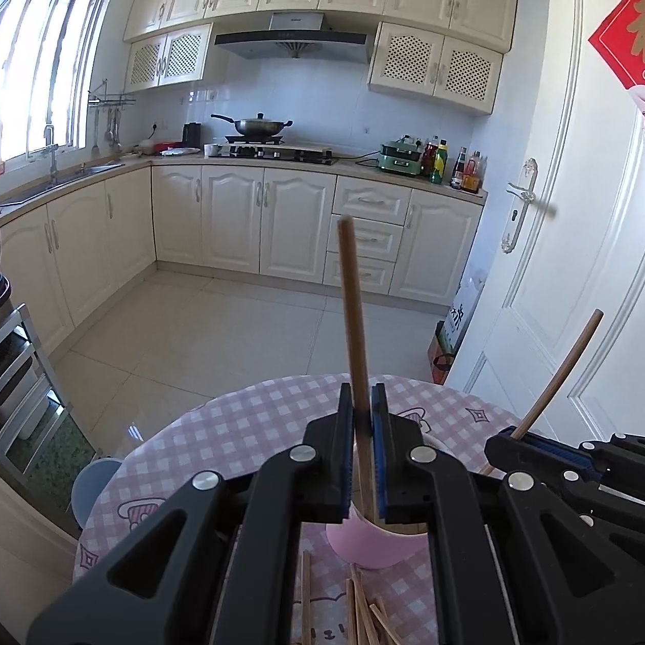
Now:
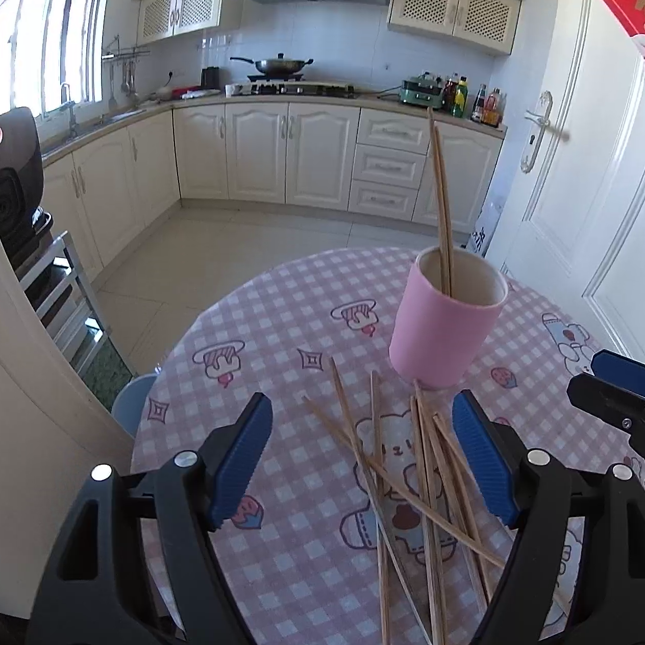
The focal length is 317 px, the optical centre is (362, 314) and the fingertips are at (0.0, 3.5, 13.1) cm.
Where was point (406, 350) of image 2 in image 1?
[346, 533]
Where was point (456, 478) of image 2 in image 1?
out of view
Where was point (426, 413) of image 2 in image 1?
[362, 597]
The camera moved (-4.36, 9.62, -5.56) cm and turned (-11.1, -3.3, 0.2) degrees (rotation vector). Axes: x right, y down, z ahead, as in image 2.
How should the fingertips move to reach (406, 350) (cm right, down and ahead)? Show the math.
In image 1: (346, 533)
Lens distortion: too large to triangulate
Depth by eye ≈ 27.3 cm
Right of the camera = (x - centre x) × depth / focal length = (406 - 362) × 27.3 / 317 = 3.8 cm
Down from the camera = (y - centre y) × depth / focal length = (350 - 314) × 27.3 / 317 = 3.1 cm
Offset = (right, down, depth) - fingertips = (3.8, 3.1, 27.3) - (0.0, 3.5, 13.1) = (3.8, -0.4, 14.2) cm
Between the fingers? no
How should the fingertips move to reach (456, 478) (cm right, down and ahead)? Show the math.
In image 1: out of view, so can't triangulate
Depth by eye ≈ 22.4 cm
Right of the camera ≈ 7.6 cm
Down from the camera ≈ 13.4 cm
Offset = (right, down, depth) - fingertips = (7.6, 13.4, 22.4) - (0.0, 3.5, 13.1) = (7.6, 9.9, 9.3) cm
Between the fingers? no
